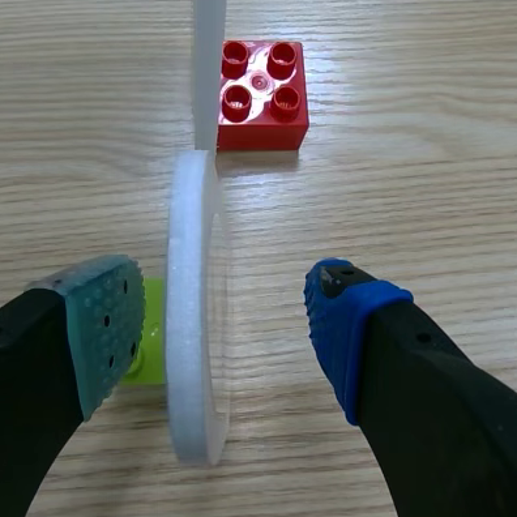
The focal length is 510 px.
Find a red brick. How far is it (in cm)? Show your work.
Position in the image: (264, 112)
Edge pixels: (263, 42), (263, 150)
Size in pixels = 150 − 42 = 108 px
Real size ≈ 3.8 cm
Distance = focal length × real size ÷ size in pixels = 510 × 3.8 ÷ 108 = 17.9 cm
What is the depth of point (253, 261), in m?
0.187
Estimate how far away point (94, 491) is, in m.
0.168
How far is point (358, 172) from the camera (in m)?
0.197
